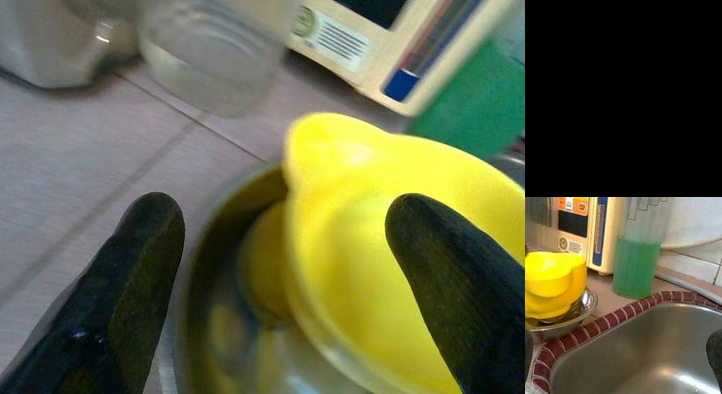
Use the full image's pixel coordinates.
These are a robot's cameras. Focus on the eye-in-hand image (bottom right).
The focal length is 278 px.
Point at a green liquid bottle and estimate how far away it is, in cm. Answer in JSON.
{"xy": [643, 231], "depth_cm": 35.9}
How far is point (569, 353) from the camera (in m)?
0.30
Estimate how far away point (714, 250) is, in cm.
48.2
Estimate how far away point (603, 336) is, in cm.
33.9
